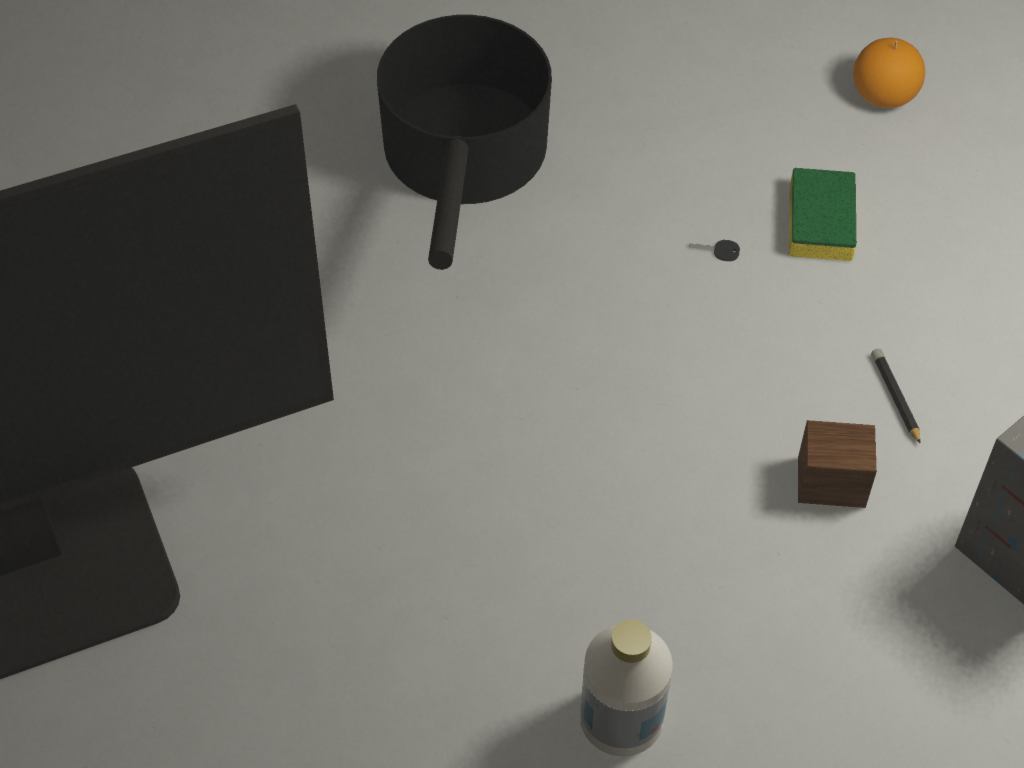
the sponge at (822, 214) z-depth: 5.9ft
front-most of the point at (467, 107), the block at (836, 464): The block at (836, 464)
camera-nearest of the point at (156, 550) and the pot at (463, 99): The point at (156, 550)
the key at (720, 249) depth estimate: 5.9ft
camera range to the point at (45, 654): 5.0ft
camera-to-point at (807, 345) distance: 5.7ft
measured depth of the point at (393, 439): 5.5ft
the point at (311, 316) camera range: 4.8ft
